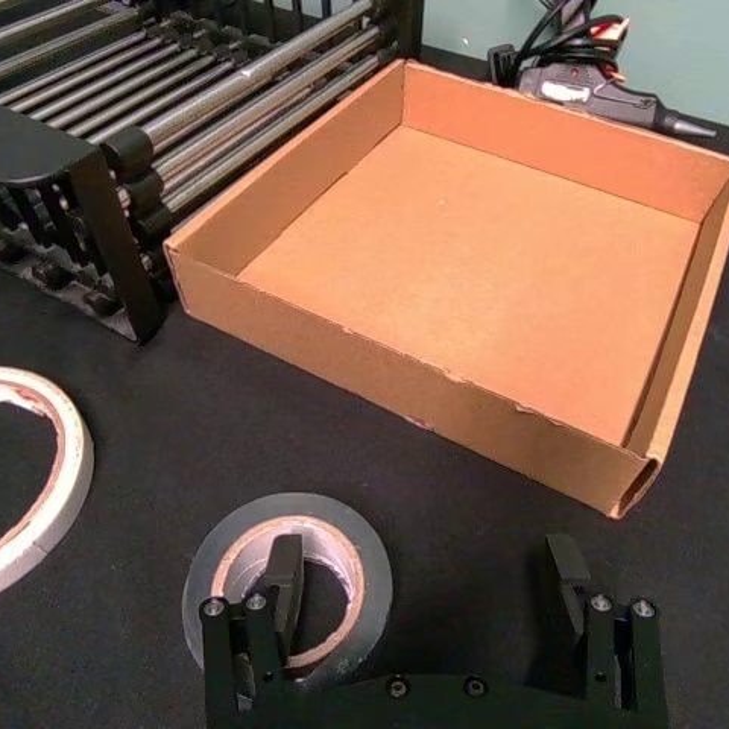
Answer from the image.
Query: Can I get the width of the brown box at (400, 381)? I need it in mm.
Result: The width across the brown box at (400, 381) works out to 202 millimeters.
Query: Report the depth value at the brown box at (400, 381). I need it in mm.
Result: The z-distance from the camera to the brown box at (400, 381) is 220 millimeters.
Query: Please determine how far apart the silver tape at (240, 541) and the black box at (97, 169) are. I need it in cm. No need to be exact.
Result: The 3D distance between the silver tape at (240, 541) and the black box at (97, 169) comes to 13 centimeters.
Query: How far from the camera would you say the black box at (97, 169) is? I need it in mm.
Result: The distance between the lens and the black box at (97, 169) is 195 millimeters.
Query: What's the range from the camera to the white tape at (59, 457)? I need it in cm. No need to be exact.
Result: The depth of the white tape at (59, 457) is 21 centimeters.
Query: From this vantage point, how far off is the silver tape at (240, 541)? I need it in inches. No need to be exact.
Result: The silver tape at (240, 541) has a depth from the camera of 7 inches.
